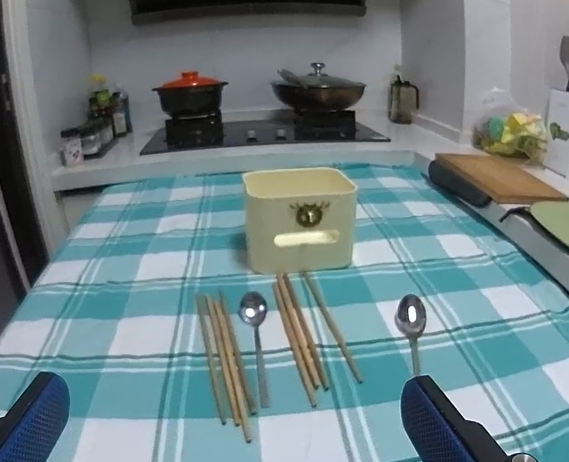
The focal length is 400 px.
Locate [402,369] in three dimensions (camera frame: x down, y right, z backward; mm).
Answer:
(150, 134, -408)

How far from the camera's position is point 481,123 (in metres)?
1.13

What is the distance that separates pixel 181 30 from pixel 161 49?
4.27 inches

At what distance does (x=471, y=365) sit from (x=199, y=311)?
1.141 ft

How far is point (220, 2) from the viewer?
1245mm

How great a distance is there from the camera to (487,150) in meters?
1.10

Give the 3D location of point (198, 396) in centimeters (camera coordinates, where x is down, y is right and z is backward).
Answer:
(16.7, -8.5, -37.1)

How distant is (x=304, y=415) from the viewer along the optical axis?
0.35 meters

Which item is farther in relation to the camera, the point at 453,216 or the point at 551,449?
the point at 453,216

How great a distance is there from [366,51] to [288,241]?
1234mm

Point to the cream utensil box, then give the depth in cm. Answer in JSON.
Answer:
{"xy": [299, 217], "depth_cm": 55.6}

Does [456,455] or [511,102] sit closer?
[456,455]

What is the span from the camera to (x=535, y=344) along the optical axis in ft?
1.40

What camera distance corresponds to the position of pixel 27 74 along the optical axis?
0.80m

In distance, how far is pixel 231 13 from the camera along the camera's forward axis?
4.461 ft

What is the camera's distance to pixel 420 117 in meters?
1.44

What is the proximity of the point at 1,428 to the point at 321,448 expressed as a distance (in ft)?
1.00

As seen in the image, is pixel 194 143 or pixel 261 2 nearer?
pixel 194 143

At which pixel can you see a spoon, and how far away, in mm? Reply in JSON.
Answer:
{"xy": [257, 344], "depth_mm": 446}
